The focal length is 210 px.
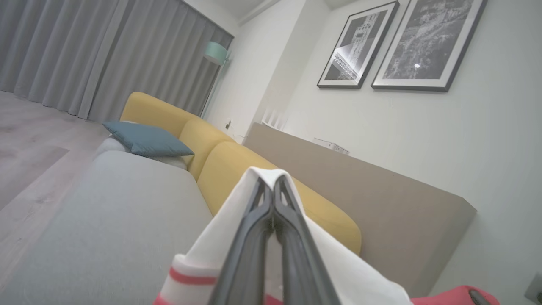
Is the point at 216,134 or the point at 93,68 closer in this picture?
the point at 216,134

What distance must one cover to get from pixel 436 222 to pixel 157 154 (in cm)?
153.6

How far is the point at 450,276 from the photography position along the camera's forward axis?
0.74 metres

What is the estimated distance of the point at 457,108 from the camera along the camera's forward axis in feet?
2.94

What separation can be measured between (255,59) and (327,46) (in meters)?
0.83

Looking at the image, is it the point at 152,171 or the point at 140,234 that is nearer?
the point at 140,234

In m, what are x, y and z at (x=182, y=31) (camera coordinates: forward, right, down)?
(3.035, -1.333, -1.951)

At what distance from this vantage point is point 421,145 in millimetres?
976

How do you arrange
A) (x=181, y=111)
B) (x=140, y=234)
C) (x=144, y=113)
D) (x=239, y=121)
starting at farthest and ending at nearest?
1. (x=181, y=111)
2. (x=144, y=113)
3. (x=239, y=121)
4. (x=140, y=234)

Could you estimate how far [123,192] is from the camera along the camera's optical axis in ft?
2.62

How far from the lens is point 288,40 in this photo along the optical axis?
1.79 m

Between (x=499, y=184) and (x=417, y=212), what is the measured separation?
36.8cm

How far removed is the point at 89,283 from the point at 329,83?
1685 millimetres

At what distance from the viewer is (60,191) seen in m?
1.18

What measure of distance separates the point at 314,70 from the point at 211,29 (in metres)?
2.32

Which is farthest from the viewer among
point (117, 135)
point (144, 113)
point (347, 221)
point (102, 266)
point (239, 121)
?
point (144, 113)

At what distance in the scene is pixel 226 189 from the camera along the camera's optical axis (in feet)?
3.55

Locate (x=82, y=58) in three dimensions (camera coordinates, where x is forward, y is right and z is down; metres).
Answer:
(2.533, -2.433, -1.334)

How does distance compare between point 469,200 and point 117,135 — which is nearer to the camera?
point 469,200

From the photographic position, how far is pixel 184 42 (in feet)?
10.15

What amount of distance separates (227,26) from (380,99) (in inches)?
121.83

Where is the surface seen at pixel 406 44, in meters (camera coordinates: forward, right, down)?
(1.174, 0.790, -0.689)

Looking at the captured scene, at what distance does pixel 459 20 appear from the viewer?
38.44 inches
